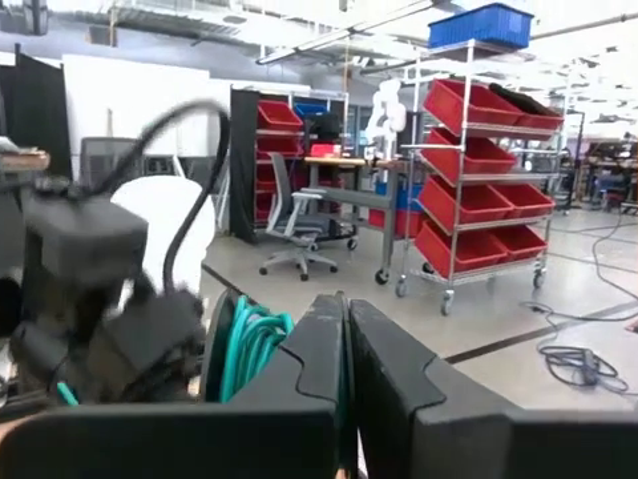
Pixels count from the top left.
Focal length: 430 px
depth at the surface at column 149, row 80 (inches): 167.2
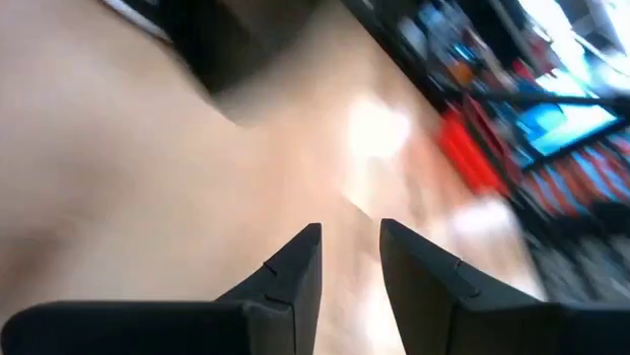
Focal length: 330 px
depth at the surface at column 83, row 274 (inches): 3.6
